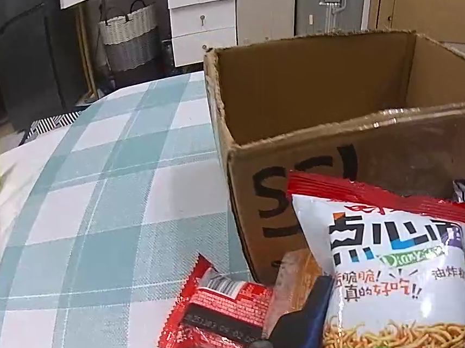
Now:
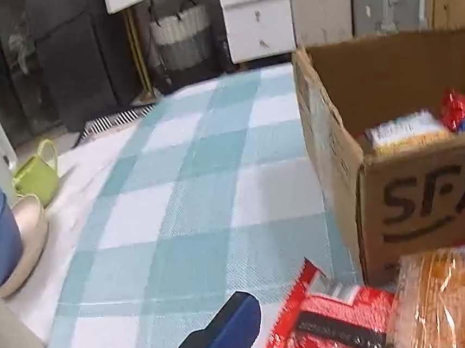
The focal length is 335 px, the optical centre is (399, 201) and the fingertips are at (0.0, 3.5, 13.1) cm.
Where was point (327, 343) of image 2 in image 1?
[210, 336]
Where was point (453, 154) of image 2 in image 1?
[324, 144]
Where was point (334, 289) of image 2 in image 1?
[221, 284]
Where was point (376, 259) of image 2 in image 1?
[260, 255]
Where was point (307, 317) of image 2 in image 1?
[193, 310]
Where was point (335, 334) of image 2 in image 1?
[217, 326]
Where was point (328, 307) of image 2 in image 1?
[213, 300]
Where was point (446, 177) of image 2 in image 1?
[319, 169]
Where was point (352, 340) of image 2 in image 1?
[232, 333]
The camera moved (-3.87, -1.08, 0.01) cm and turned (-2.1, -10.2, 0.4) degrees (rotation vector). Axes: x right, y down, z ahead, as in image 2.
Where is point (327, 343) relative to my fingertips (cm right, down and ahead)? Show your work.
Match in image 1: (210, 336)
Lens distortion: too large to triangulate
Depth ≈ 18.2 cm
Right of the camera ≈ -4.2 cm
Down from the camera ≈ 8.4 cm
From the fingertips = (right, down, depth) - fingertips = (-4.2, 8.4, 18.2) - (0.0, 3.5, 13.1) = (-4.2, 4.9, 5.1) cm
Between the fingers? no
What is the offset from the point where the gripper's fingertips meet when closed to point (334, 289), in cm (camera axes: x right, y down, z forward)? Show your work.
Match in image 1: (221, 284)
Lens distortion: too large to triangulate
Depth ≈ 21.2 cm
Right of the camera ≈ -4.3 cm
Down from the camera ≈ 5.8 cm
From the fingertips = (right, down, depth) - fingertips = (-4.3, 5.8, 21.2) - (0.0, 3.5, 13.1) = (-4.3, 2.3, 8.1) cm
Between the fingers? no
